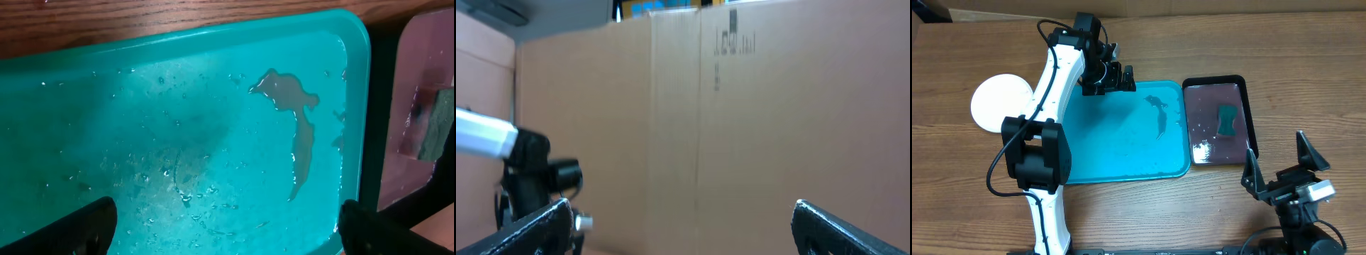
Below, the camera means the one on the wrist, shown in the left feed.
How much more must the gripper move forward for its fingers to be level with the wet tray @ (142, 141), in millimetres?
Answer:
About 79 mm.
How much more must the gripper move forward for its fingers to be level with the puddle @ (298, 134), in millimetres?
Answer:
About 133 mm.
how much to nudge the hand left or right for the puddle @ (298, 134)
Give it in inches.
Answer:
2.8 in right.
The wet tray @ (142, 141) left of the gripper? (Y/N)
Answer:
Y.
